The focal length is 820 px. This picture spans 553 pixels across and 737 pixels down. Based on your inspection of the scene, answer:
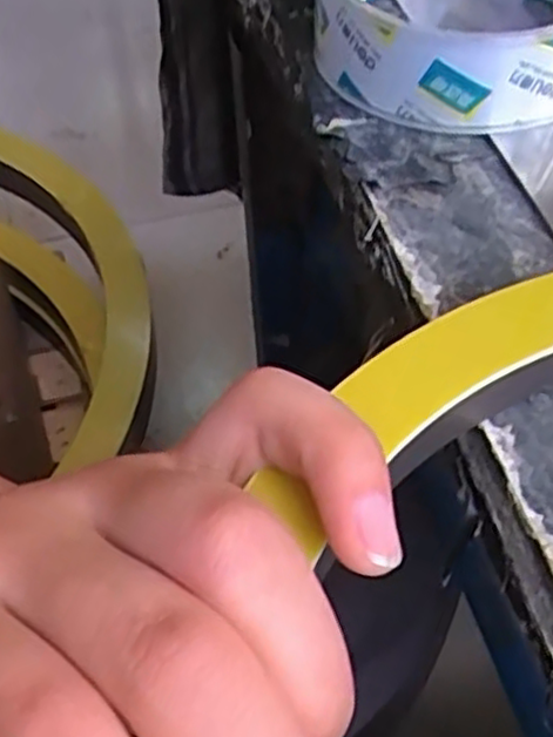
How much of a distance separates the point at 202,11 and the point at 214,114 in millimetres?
74

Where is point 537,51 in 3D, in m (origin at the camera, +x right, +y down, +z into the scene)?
(0.066, -0.080, 0.223)

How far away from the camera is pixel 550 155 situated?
244mm

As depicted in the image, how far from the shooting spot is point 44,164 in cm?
108.9

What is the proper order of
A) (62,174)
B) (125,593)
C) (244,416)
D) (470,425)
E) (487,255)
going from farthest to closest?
(62,174) → (487,255) → (470,425) → (244,416) → (125,593)

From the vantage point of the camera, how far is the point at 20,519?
5.16 inches

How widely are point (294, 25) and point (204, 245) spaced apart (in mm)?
1181

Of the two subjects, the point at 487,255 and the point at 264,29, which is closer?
the point at 487,255

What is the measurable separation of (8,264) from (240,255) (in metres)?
0.401

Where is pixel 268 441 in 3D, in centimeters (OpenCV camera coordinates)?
(-0.1, 1.3, 14.1)

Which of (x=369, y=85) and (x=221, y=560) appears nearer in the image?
(x=221, y=560)

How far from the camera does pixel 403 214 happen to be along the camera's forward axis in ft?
0.722

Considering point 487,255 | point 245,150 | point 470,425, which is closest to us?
point 470,425

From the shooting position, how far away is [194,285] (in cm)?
146.0

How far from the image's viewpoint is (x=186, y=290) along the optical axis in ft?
4.879

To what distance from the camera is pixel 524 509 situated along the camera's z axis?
0.525 feet

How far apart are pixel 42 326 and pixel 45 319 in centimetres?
1.5

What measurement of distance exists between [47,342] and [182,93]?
490 mm

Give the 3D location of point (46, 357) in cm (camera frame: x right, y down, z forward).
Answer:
(-30.2, -1.3, 107.9)

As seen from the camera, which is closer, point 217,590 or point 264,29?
point 217,590

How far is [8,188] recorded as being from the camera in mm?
1113

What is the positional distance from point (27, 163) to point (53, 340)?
0.750ft

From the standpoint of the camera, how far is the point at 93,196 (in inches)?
42.11
